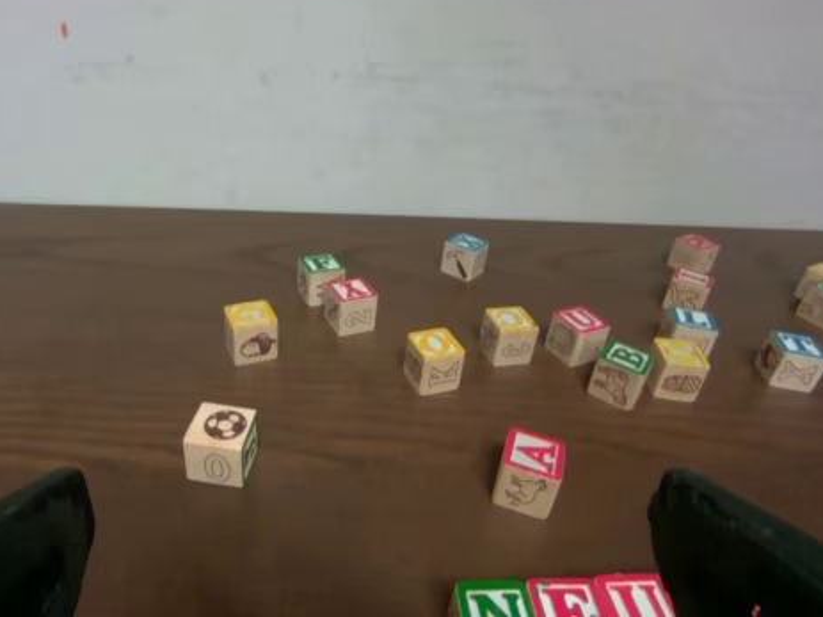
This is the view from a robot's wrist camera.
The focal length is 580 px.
**Question:** The gripper must shift which way to line up with the block seen at x=223, y=436, left or right?
**Answer:** Left

**Question:** How deep is the block seen at x=223, y=436 relative to the fingertips, in the gripper's pointing direction, in cm?
**Answer:** 15.8 centimetres

**Question:** How far are you from the red-faced cube seen at x=349, y=294? Measure from the fingertips. Measure in cm.
**Answer:** 32.7 centimetres

